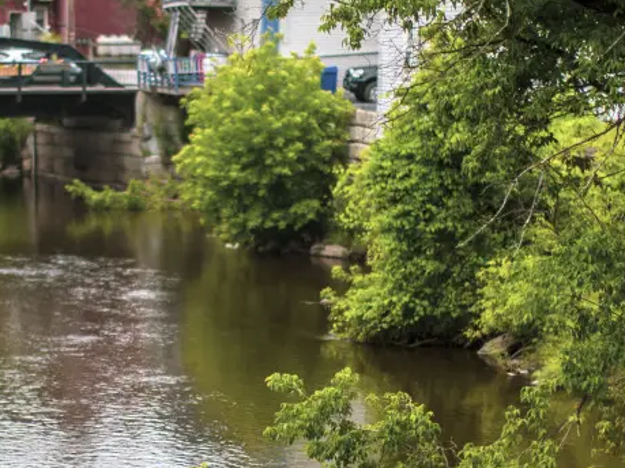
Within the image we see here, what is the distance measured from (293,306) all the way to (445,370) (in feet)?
20.4

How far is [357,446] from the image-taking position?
50.3 feet

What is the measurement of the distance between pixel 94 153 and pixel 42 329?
88.0ft

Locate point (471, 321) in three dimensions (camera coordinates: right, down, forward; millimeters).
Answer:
(2424, 1346, 28110)

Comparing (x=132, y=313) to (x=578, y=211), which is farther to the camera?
(x=132, y=313)

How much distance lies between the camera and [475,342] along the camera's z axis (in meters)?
28.5

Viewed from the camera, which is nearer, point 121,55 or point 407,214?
point 407,214

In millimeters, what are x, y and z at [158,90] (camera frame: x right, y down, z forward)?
(-4297, -4019, 50628)

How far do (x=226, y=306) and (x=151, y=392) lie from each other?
770cm

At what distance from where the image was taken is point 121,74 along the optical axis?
193ft

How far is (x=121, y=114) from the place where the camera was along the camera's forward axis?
5245cm

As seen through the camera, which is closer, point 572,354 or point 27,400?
point 572,354

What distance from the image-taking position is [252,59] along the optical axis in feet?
128

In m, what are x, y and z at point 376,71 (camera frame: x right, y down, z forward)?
(1.43, -3.68, 41.39)

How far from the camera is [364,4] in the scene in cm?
1352

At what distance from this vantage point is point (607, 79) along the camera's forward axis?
45.1ft

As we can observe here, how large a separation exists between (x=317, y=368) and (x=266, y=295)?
7.31m

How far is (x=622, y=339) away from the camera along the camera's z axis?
14893mm

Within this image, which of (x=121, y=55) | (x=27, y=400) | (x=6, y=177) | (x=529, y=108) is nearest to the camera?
(x=529, y=108)

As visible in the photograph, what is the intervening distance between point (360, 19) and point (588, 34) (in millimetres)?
1728

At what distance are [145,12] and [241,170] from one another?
31.5 metres

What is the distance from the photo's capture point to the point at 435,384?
25.7 meters

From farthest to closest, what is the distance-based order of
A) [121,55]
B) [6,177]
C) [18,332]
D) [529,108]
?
[121,55] → [6,177] → [18,332] → [529,108]
